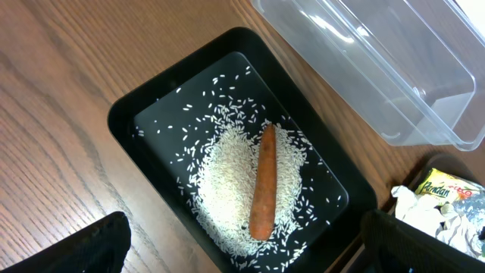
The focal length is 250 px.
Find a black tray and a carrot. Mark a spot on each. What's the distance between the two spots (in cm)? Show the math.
Black tray: at (238, 50), depth ≈ 30.3 cm
Carrot: at (261, 220), depth ≈ 26.2 cm
Difference in the image plane ≈ 19.7 cm
Depth difference = 30.3 − 26.2 = 4.1 cm
Straight-line distance = √(difference in the image plane² + depth difference²) = √(19.7² + 4.1²) = 20.1 cm
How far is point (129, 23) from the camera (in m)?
0.285
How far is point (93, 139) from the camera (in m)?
0.261
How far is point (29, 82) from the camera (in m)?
0.254
